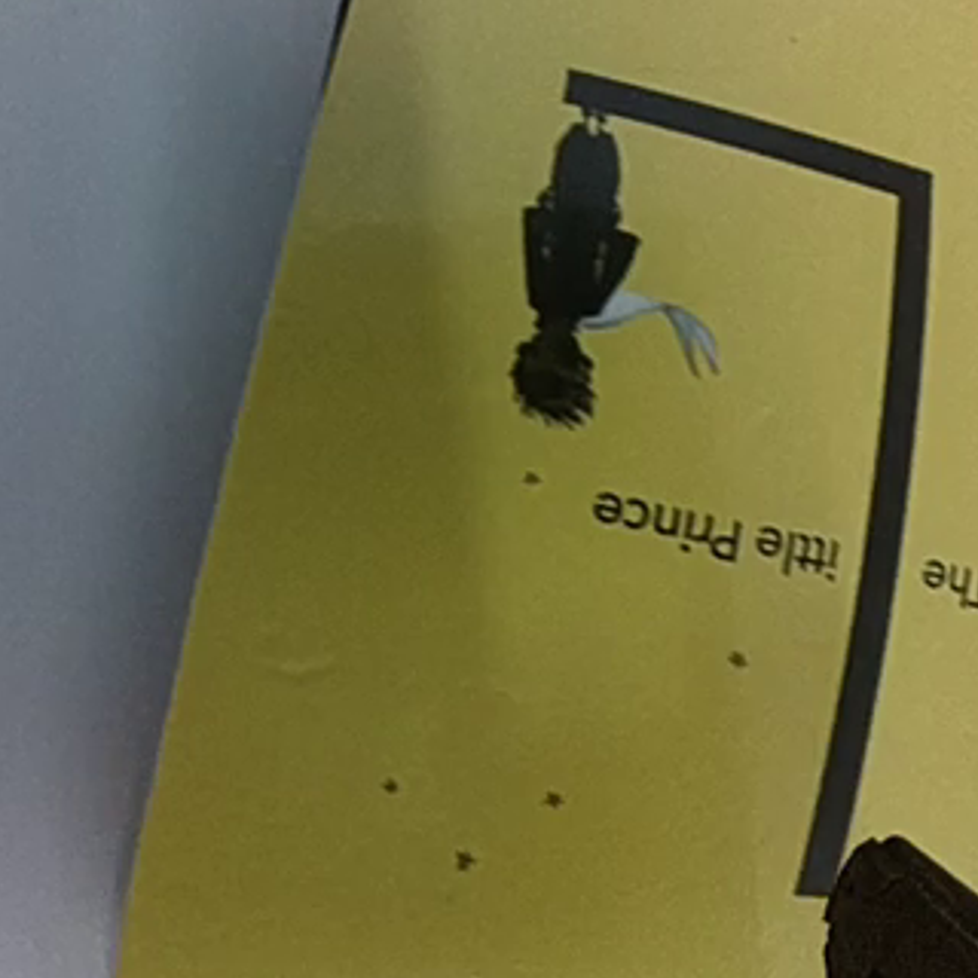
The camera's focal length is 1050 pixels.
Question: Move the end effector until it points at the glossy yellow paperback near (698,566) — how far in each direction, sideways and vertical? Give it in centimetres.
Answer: Right 3.8 cm and up 0.6 cm.

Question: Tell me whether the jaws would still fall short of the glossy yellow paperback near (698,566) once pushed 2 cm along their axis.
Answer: Yep.

